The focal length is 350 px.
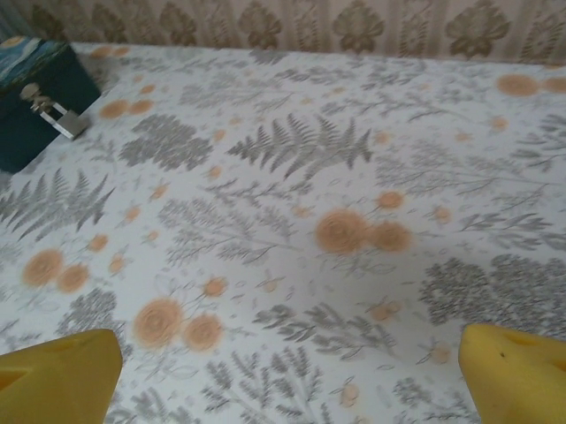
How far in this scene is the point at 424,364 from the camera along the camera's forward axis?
236 mm

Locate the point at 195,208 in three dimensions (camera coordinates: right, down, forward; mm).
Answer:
(-90, -4, 348)

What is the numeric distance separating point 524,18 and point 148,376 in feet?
1.687

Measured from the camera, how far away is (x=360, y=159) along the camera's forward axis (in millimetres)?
351

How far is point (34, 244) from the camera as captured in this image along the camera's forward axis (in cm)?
35.6

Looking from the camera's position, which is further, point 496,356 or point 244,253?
point 244,253

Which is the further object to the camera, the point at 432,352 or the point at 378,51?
the point at 378,51

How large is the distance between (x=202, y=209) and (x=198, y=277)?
7.4 cm

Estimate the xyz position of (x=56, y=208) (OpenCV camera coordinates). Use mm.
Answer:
(-256, -4, 381)

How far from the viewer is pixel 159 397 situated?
0.823 ft

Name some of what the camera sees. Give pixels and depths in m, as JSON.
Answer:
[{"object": "padlock", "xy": [55, 113], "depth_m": 0.434}]

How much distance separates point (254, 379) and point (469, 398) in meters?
0.144

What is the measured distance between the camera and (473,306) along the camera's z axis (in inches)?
9.93

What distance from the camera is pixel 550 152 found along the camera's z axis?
1.047ft

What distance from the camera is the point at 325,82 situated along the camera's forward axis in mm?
432

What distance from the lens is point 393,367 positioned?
0.238 metres

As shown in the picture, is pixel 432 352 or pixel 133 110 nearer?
pixel 432 352

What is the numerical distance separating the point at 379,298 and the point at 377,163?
0.139 metres
